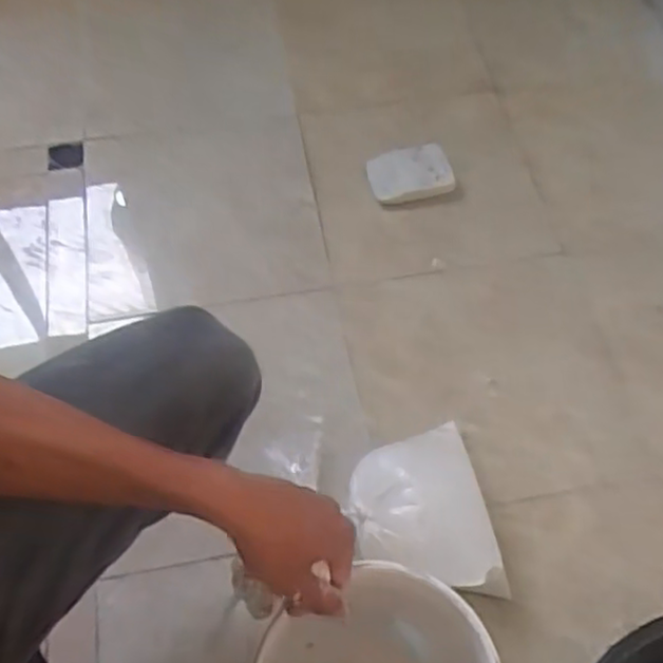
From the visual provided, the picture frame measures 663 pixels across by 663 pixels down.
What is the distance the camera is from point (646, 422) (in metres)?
0.795

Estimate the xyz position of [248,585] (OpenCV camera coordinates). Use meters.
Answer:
(-0.067, 0.207, 0.597)

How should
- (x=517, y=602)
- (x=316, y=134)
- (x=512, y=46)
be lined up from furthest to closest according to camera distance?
(x=512, y=46)
(x=316, y=134)
(x=517, y=602)

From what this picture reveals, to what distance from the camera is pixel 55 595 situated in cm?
47.5

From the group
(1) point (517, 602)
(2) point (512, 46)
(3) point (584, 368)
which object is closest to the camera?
(1) point (517, 602)

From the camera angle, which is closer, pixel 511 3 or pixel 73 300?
pixel 73 300

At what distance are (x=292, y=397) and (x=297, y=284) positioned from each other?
149 mm

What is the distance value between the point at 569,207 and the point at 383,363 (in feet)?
1.089

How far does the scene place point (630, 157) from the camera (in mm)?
985

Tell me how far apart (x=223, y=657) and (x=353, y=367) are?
1.088ft

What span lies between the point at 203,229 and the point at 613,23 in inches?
27.90

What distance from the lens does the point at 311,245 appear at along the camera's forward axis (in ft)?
2.979

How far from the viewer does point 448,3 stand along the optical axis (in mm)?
1144

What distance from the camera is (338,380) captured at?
2.715ft

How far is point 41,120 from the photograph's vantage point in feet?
3.423

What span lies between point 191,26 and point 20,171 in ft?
1.325

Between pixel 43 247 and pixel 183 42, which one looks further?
pixel 183 42

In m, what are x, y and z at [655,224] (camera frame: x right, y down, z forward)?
(0.410, -0.136, 0.927)

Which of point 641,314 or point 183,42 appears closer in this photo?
point 641,314

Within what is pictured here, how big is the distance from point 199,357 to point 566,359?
1.565 ft

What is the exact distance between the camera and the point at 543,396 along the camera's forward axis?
813 millimetres

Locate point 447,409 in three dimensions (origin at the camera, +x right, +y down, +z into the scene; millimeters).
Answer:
(127, 85, 806)

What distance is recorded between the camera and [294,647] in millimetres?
669
